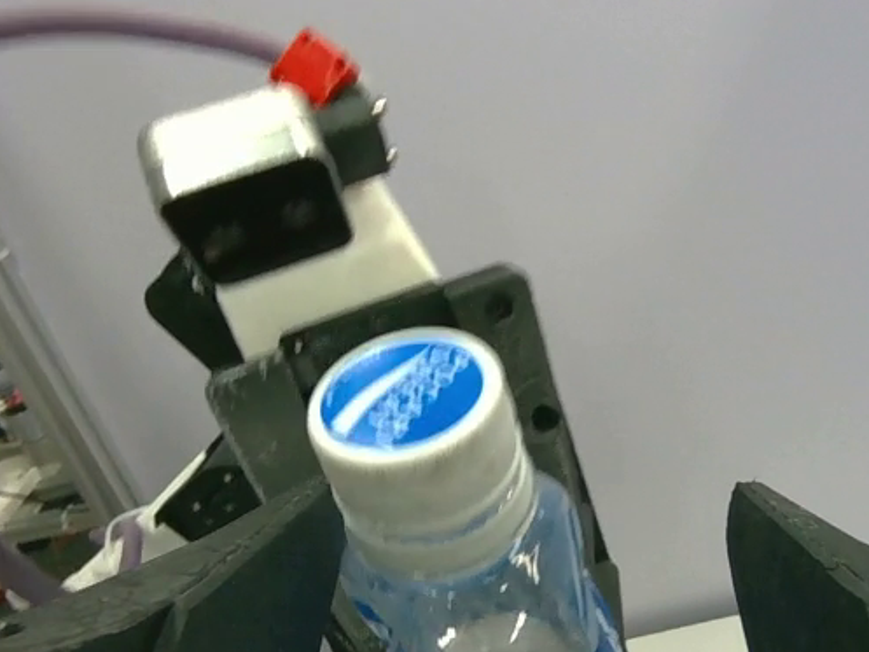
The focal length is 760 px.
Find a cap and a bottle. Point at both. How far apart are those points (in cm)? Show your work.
Cap: at (413, 418), depth ≈ 11.2 cm
Bottle: at (474, 593), depth ≈ 12.9 cm
Gap across the image ≈ 3.1 cm
Depth gap = 12.9 - 11.2 = 1.7 cm
Straight-line distance = sqrt(gap across the image^2 + depth gap^2) = sqrt(3.1^2 + 1.7^2) = 3.5 cm
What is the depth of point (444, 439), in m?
0.11
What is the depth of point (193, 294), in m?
0.27
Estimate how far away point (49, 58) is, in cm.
49.5
